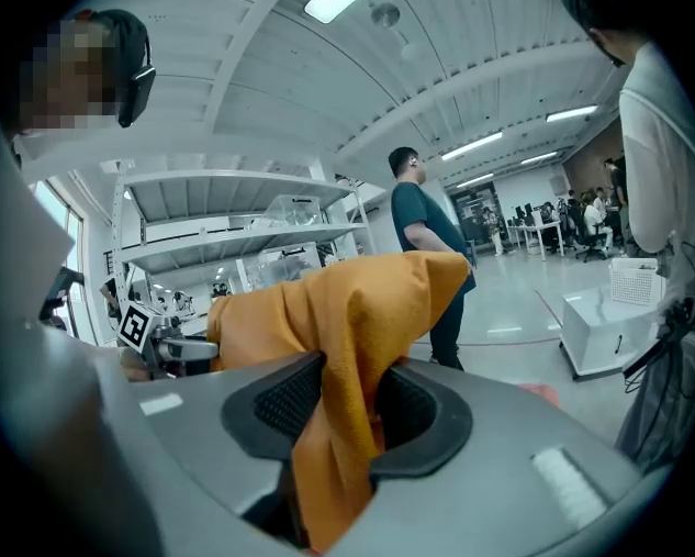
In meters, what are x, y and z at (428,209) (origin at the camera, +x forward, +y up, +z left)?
(0.790, 0.364, -0.430)

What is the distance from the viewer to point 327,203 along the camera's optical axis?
1902 mm

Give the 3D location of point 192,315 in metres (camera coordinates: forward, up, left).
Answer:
(0.866, -0.257, 1.036)

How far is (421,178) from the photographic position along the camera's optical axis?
0.925 metres

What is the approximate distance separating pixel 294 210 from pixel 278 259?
1.561 ft

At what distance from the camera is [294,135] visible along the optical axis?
5.807ft

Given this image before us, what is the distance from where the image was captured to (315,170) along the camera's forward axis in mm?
2267

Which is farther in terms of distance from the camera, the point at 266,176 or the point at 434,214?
the point at 266,176

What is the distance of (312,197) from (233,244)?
2.558ft

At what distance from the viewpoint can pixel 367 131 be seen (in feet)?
6.644

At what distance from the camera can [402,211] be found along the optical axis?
2.519ft

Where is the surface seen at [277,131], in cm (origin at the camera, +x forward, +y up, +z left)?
(157.8, 184.6, 88.3)

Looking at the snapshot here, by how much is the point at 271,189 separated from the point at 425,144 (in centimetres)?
326.0

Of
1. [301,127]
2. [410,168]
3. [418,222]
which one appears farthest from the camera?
[301,127]

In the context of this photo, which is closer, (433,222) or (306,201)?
(433,222)

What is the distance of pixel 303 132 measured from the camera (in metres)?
1.762

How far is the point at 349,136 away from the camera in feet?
6.855

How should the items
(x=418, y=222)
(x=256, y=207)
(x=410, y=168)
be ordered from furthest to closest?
(x=256, y=207)
(x=410, y=168)
(x=418, y=222)

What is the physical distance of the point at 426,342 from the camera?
1.773m

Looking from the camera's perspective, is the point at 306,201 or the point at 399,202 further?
the point at 306,201

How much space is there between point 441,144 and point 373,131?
6.008 ft

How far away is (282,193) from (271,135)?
1.158 m

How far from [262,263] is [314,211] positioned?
679 millimetres
